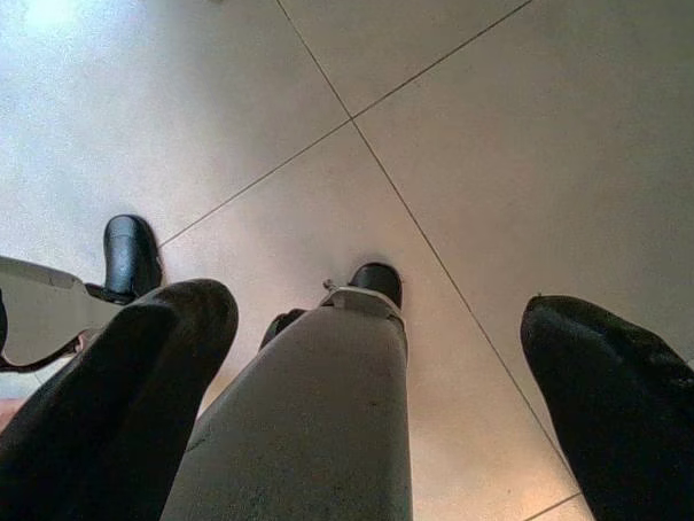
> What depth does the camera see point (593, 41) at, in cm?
Its depth is about 54.0cm.
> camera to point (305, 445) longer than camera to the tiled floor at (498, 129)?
nope
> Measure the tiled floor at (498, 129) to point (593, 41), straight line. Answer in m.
Roughly 0.144m in a straight line.
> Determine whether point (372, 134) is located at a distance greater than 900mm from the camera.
nope
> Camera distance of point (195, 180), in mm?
The depth is 606mm.
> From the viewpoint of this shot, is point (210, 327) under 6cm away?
nope
